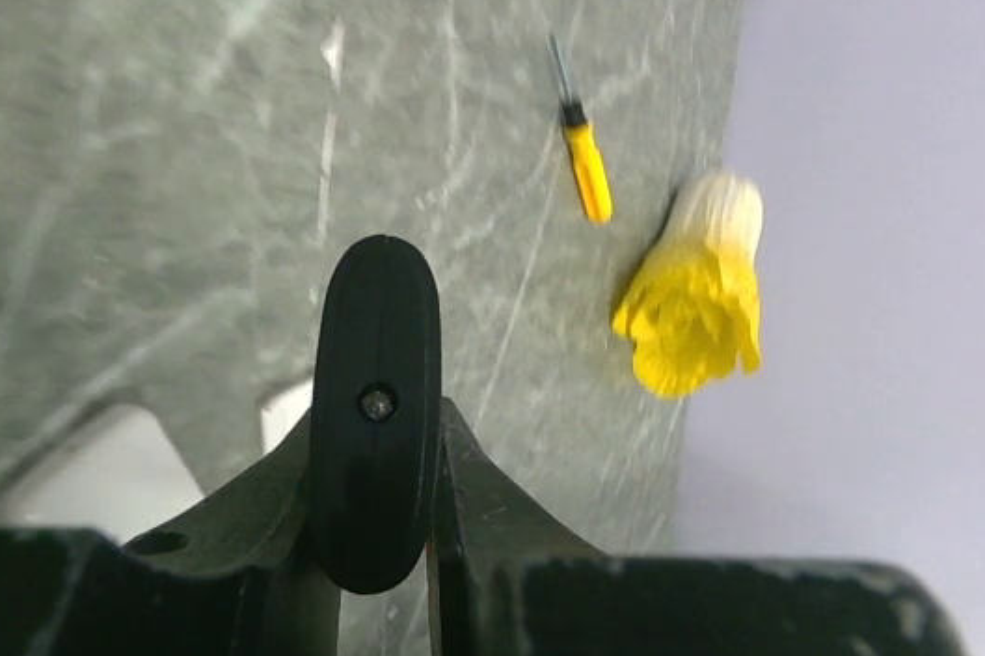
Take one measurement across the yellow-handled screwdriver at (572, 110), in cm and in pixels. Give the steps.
Actual span ~ 13.8 cm
Edges: (552, 34), (603, 223)
Apparent span = sqrt((603 - 552)**2 + (223 - 34)**2) = 196 px
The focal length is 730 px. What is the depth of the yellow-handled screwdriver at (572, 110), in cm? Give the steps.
Depth = focal length * actual span / apparent span = 730 * 13.8 / 196 = 51.4 cm
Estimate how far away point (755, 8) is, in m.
0.806
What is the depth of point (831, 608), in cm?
3.2
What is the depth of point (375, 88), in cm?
33.9
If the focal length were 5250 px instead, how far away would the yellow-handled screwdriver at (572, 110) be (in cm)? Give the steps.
Depth = focal length * actual span / apparent span = 5250 * 13.8 / 196 = 369.6 cm
